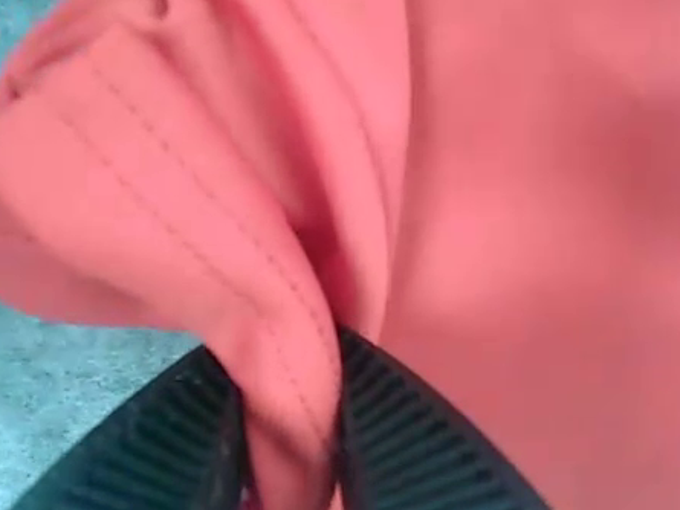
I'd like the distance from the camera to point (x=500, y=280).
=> It's roughly 14.7 centimetres from the lens.
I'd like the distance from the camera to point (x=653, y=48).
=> It's roughly 13.0 centimetres from the lens.
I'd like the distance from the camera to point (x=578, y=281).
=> It's roughly 14.8 centimetres from the lens.
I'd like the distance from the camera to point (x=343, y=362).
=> It's roughly 12.0 centimetres from the lens.
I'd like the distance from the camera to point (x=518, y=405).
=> It's roughly 15.8 centimetres from the lens.
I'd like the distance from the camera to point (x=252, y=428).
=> It's roughly 11.3 centimetres from the lens.
